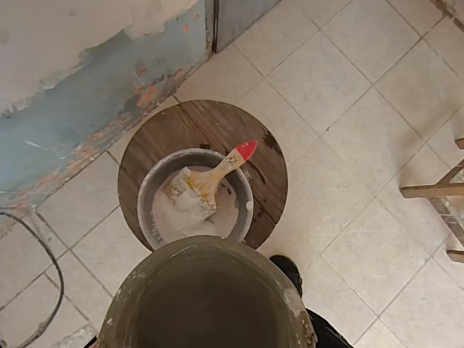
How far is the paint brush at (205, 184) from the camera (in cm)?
49.1
